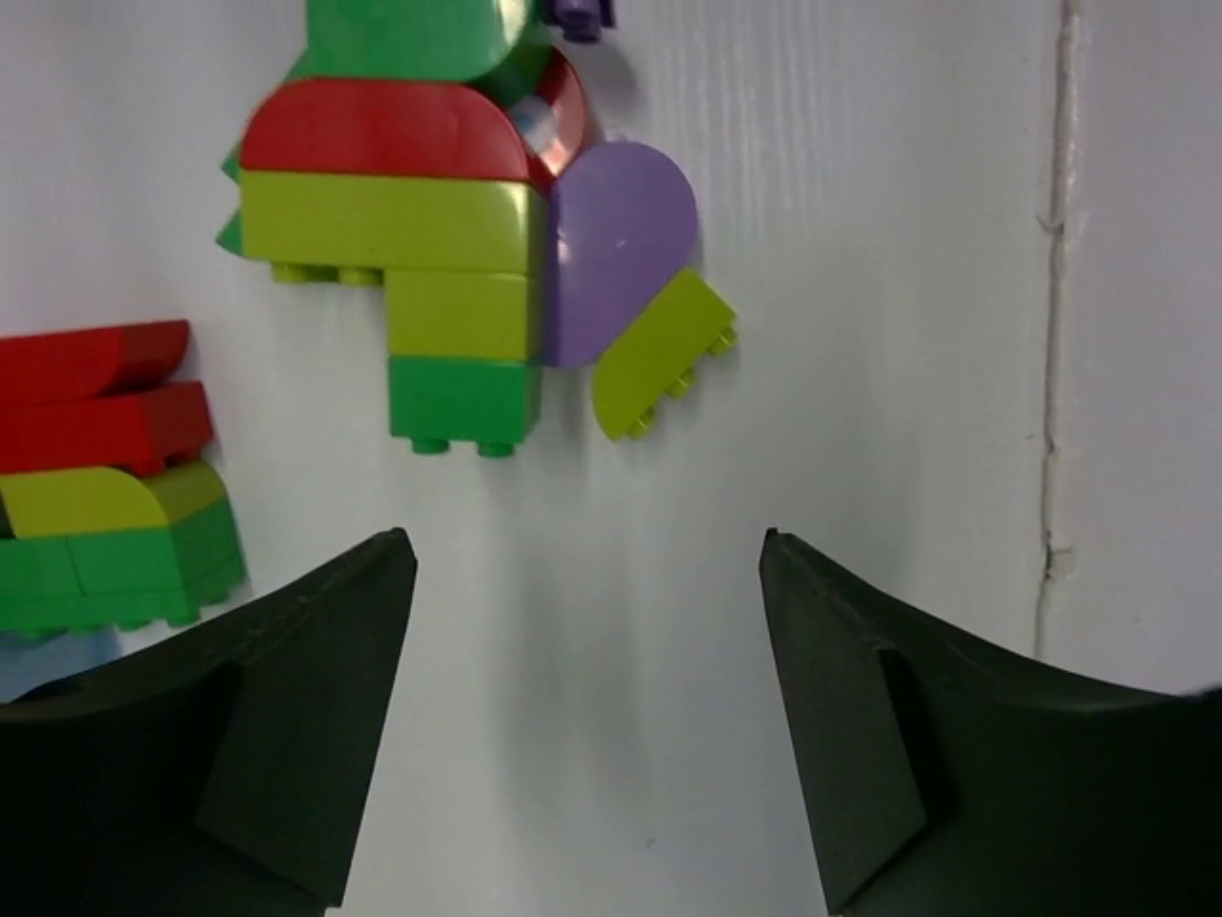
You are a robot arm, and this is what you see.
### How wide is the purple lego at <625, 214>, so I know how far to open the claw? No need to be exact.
34mm

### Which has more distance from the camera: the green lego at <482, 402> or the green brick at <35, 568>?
The green brick

